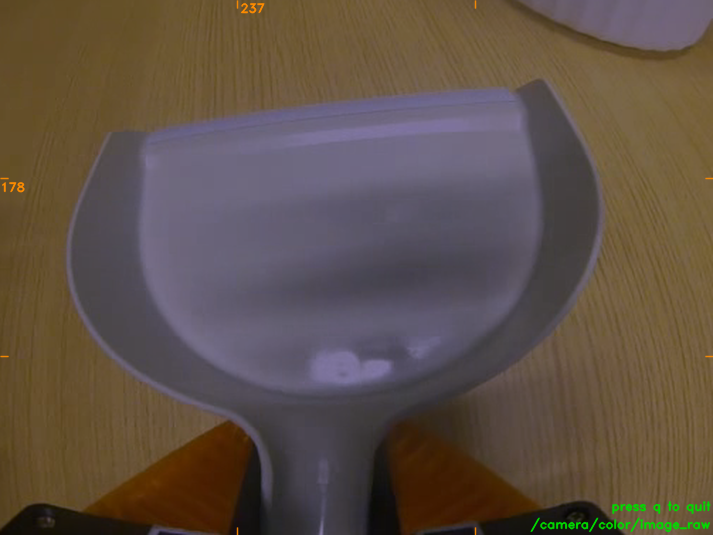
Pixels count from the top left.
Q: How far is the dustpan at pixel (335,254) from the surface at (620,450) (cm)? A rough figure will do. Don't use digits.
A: fifteen centimetres
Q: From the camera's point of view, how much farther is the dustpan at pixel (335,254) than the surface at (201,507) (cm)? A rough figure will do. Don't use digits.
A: eight centimetres
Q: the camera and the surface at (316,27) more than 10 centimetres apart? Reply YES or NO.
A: YES
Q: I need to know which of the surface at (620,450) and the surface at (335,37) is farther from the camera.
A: the surface at (335,37)
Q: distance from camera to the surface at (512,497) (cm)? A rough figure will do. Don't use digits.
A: nine centimetres
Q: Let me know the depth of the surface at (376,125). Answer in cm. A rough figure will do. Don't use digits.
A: eighteen centimetres
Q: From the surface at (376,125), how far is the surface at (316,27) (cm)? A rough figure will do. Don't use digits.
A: eleven centimetres
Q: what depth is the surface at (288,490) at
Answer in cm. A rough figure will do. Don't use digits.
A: eleven centimetres
